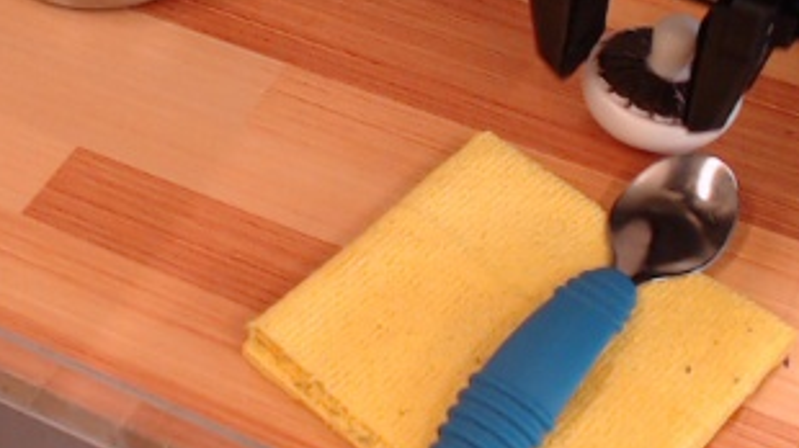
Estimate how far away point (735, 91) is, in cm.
41.7
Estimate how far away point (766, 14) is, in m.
0.396
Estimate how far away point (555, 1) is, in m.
0.434
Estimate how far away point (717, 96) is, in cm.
42.3
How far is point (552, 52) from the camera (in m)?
0.449
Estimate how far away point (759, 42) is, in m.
0.402
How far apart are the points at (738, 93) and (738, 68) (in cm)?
0.9
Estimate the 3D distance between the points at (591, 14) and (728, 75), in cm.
5.3
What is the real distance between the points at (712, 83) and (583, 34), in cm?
4.8
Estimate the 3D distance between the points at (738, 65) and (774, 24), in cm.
1.8
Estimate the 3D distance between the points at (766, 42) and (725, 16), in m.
0.012
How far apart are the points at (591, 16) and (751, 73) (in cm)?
6.0
